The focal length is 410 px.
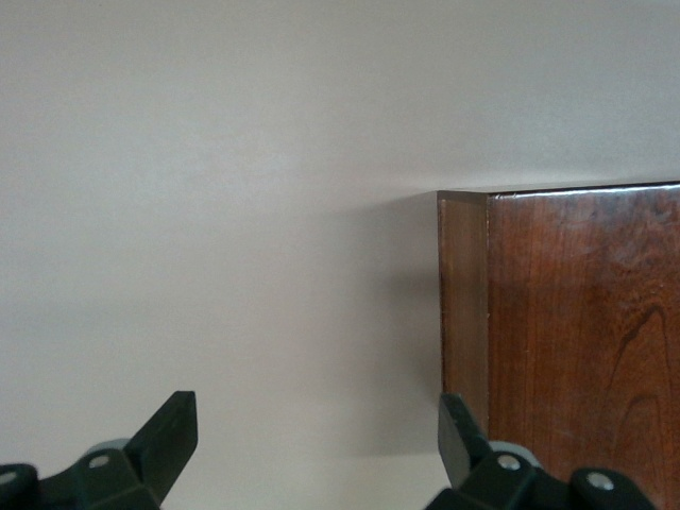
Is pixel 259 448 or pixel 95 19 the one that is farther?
pixel 259 448

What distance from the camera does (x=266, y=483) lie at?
655mm

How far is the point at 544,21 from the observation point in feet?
1.751

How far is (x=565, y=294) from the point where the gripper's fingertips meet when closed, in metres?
0.308

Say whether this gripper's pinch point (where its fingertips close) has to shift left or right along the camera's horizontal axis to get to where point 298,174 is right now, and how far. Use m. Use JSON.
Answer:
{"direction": "left", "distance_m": 0.052}

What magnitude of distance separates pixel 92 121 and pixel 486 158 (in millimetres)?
542

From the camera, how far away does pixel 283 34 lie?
538 millimetres

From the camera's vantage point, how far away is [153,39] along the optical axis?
0.541m

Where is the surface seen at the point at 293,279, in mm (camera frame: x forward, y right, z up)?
(597, -72, -29)

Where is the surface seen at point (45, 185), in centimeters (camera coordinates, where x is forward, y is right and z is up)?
(57.6, -42.1, 10.5)

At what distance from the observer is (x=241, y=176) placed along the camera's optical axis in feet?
1.876

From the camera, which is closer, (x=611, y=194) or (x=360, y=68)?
(x=611, y=194)

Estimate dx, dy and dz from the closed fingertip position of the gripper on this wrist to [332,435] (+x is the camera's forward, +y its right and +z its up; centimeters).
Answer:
(47.5, -0.7, -21.1)

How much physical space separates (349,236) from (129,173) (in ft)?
1.050

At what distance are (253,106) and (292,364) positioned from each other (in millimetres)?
373

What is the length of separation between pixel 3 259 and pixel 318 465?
1.845 feet

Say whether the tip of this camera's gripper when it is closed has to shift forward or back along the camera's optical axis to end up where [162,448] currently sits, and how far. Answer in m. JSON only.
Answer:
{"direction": "back", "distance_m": 0.043}

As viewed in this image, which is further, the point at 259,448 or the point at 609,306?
the point at 259,448

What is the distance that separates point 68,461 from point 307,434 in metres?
0.384

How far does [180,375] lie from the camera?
2.045ft

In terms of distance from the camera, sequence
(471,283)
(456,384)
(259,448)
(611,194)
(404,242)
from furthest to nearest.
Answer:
(259,448) > (404,242) > (456,384) > (471,283) > (611,194)

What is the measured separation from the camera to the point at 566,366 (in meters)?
0.393

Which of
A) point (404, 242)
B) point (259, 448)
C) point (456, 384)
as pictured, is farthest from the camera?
point (259, 448)

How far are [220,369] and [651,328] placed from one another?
1.778 ft

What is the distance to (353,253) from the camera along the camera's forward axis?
58.9cm

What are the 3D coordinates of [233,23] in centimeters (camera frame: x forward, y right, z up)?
(53.6, -14.5, 30.9)

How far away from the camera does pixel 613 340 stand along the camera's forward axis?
1.274 feet
